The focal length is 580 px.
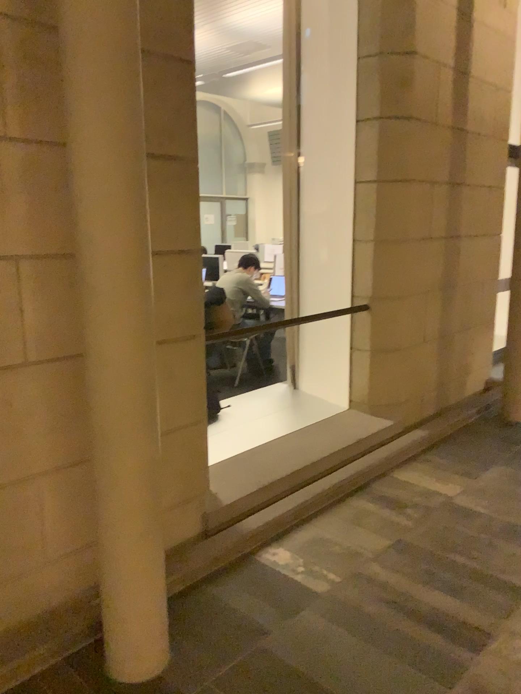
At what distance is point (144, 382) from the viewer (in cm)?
178

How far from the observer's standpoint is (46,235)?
2064 mm

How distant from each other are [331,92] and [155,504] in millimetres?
3273

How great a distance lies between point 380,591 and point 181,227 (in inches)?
68.0

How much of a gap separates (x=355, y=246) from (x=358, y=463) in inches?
59.0

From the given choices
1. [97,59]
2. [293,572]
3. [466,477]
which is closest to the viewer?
[97,59]

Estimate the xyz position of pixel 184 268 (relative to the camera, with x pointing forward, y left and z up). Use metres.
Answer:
(2.49, 0.32, 0.31)

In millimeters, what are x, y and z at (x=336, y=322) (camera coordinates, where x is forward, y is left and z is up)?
(4371, -585, 127)

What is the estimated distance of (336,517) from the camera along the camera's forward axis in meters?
2.95

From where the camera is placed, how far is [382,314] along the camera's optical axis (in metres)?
4.01

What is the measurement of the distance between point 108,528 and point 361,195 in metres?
2.87

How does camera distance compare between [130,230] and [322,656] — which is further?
[322,656]

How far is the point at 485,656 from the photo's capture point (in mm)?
1995

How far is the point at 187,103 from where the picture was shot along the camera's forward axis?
2404 millimetres

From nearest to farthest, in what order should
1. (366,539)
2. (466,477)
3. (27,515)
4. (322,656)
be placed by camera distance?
(322,656) → (27,515) → (366,539) → (466,477)

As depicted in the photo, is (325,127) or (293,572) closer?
(293,572)

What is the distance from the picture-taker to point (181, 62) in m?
2.35

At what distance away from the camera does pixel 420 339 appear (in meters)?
4.30

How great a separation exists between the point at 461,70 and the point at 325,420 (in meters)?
2.74

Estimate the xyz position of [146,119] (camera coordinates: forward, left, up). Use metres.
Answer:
(2.27, 0.44, 0.87)

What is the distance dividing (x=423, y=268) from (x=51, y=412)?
2.93 meters

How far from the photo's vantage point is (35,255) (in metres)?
2.05

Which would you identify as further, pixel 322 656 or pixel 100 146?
pixel 322 656
